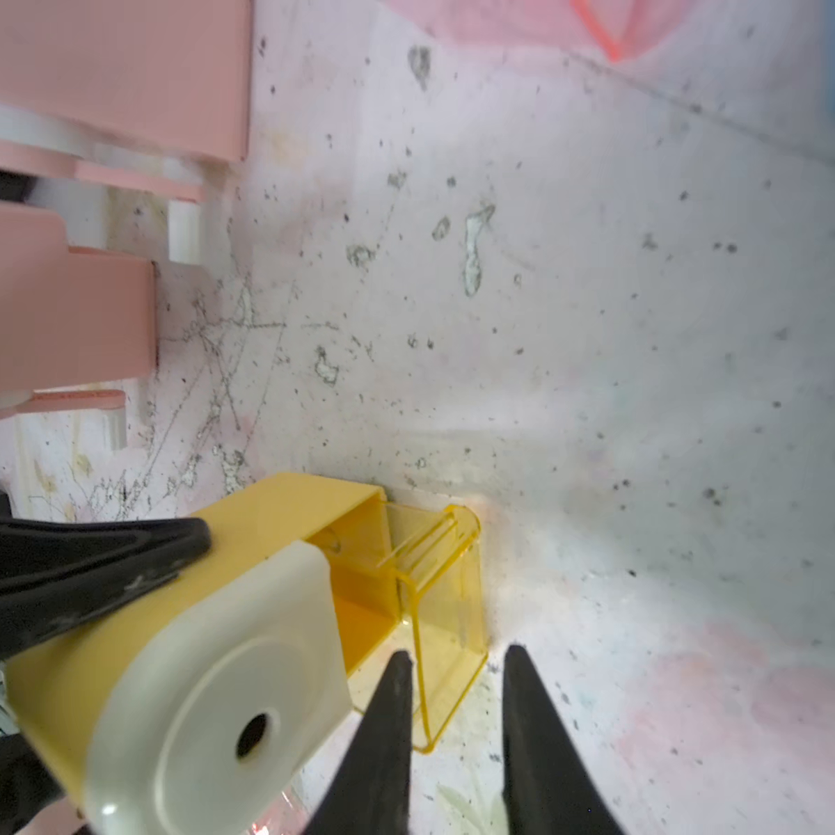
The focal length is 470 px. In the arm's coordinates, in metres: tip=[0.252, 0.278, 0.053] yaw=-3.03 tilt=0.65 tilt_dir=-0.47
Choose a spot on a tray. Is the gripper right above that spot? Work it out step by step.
Tray: at (440, 577)
Going straight down, the gripper lands at: (534, 588)
Offset right in the image ≈ -0.019 m
Offset up in the image ≈ 0.005 m
Image right, in the arm's axes = (cos(yaw), sin(yaw)) = (cos(-3.03), sin(-3.03)) = (-0.994, -0.111)
Image up, in the arm's axes = (-sin(yaw), cos(yaw)) = (0.111, -0.994)
Move = offset right × image right + offset up × image up = -0.019 × (-0.994, -0.111) + 0.005 × (0.111, -0.994) = (0.019, -0.003) m
Goal = tip + move = (0.252, 0.278) + (0.019, -0.003) = (0.271, 0.275) m
Distance to move = √(0.019² + (-0.003)²) = 0.019 m
Lined up (within 0.02 m)? 0.019 < 0.02, so yes
